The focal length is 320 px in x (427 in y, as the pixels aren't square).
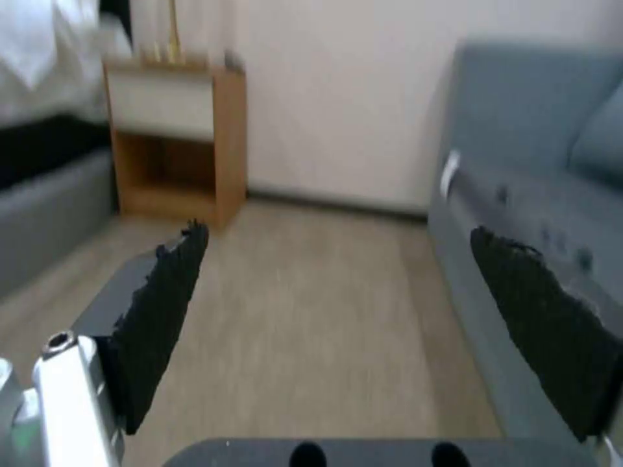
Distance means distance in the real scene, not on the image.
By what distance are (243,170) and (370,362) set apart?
882 mm

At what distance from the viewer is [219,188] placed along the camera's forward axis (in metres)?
1.141

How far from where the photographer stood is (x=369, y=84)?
128.0cm

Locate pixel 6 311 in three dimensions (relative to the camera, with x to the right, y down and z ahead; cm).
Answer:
(-75.5, 14.2, 78.0)

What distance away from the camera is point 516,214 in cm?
62.6

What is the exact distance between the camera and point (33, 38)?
2.530ft

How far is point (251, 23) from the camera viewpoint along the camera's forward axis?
1.280 meters

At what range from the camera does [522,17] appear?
1144mm

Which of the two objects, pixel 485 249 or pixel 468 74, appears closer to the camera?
pixel 485 249

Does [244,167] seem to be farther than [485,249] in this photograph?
Yes

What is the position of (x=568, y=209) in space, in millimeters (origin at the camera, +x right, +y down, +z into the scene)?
(534, -40, 654)

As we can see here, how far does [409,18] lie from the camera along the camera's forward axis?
119.7 cm

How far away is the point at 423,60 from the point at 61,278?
52.84 inches

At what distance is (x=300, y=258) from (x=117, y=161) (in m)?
0.711

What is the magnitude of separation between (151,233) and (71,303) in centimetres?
34.4

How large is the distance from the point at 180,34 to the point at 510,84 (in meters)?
1.281

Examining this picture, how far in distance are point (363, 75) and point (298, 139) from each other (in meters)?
0.333

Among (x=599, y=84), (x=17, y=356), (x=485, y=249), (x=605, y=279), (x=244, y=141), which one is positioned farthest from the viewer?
(x=244, y=141)

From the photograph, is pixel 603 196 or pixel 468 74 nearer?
pixel 603 196

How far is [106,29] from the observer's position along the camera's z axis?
1165 mm

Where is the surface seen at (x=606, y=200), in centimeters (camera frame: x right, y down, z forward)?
(69.5, -6.1, 74.3)

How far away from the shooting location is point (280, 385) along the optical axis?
0.684 meters

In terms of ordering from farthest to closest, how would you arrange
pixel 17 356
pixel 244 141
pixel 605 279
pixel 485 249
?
pixel 244 141 → pixel 17 356 → pixel 605 279 → pixel 485 249
